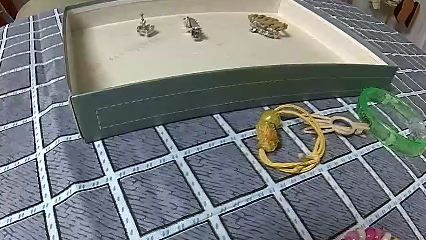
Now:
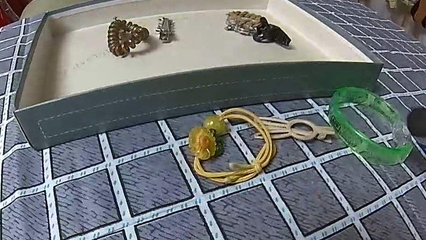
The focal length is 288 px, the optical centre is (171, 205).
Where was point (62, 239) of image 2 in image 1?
[142, 234]
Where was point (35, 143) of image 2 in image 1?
[87, 134]
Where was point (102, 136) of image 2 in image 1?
[159, 128]
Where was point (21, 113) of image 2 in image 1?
[75, 100]
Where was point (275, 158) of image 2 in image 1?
[326, 151]
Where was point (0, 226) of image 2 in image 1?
[57, 225]
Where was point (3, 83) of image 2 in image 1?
[25, 76]
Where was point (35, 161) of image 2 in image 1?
[88, 153]
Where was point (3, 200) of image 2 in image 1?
[55, 195]
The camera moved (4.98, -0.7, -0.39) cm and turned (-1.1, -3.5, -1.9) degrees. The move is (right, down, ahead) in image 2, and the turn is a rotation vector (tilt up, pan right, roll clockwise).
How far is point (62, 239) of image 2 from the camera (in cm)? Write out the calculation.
Same point in image 1: (142, 234)
Lens distortion: too large to triangulate
Estimated depth ~ 14.0 cm
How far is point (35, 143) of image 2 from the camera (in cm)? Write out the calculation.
Same point in image 1: (87, 134)
Lens distortion: too large to triangulate
Estimated depth ~ 17.0 cm
